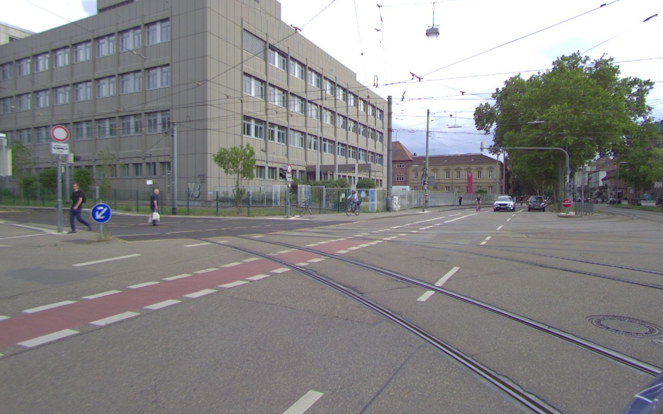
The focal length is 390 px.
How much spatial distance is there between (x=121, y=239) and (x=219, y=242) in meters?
3.17

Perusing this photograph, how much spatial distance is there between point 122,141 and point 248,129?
1418 centimetres

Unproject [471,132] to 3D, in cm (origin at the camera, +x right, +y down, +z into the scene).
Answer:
(1149, -587, 3185)

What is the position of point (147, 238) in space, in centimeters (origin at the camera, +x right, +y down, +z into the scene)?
(-601, 97, 1282)

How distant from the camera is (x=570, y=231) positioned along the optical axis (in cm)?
1602

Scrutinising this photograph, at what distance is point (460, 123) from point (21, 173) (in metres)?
45.9

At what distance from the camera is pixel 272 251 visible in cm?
1015

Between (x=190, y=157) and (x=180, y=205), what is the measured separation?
556 centimetres

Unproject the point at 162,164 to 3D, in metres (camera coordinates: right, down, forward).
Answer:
(-18.18, -4.41, 41.95)

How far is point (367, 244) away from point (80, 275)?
23.2 feet

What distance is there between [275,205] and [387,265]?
28.9 meters

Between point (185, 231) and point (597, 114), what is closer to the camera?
point (185, 231)

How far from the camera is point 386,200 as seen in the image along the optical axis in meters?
35.3

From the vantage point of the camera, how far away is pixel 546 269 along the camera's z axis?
25.5ft

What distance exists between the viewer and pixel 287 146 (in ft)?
168

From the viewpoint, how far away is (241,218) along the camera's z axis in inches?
926

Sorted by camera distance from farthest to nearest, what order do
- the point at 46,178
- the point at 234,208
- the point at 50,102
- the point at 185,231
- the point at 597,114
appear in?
1. the point at 50,102
2. the point at 46,178
3. the point at 597,114
4. the point at 234,208
5. the point at 185,231

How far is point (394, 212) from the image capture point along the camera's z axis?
31.0m

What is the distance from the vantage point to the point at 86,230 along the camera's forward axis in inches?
606

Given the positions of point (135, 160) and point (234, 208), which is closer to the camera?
point (234, 208)

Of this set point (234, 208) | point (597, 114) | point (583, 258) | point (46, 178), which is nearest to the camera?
point (583, 258)

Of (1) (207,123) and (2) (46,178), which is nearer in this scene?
(1) (207,123)

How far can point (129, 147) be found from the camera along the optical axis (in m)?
44.1
